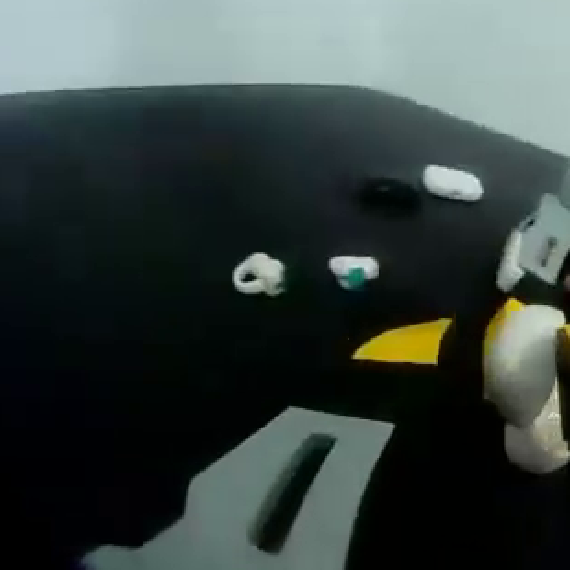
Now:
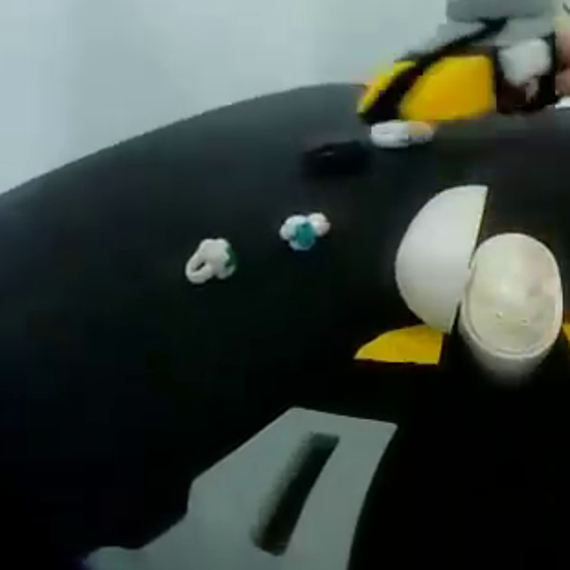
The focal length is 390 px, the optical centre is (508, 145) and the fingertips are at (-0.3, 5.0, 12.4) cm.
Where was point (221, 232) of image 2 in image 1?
[276, 250]
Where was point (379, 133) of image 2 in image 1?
[432, 177]
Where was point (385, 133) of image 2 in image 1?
[437, 179]
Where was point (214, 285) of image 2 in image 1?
[259, 299]
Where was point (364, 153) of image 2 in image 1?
[414, 195]
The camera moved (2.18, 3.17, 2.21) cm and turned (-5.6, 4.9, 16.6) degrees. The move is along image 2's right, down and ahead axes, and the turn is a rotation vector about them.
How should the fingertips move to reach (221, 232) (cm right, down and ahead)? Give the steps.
Same point in image 1: (276, 250)
Lens distortion: too large to triangulate
Depth ≈ 17.8 cm
Right of the camera ≈ -16.8 cm
Down from the camera ≈ 5.1 cm
From the fingertips = (right, down, depth) - fingertips = (-16.8, 5.1, 17.8) - (-0.3, 5.0, 12.4) = (-16.5, 0.1, 5.4) cm
Between the fingers? no
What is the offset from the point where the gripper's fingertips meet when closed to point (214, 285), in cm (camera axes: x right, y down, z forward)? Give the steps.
Same point in image 1: (259, 299)
Lens distortion: too large to triangulate
Depth ≈ 13.4 cm
Right of the camera ≈ -13.7 cm
Down from the camera ≈ 6.5 cm
From the fingertips = (right, down, depth) - fingertips = (-13.7, 6.5, 13.4) - (-0.3, 5.0, 12.4) = (-13.4, 1.5, 1.0) cm
Between the fingers? no
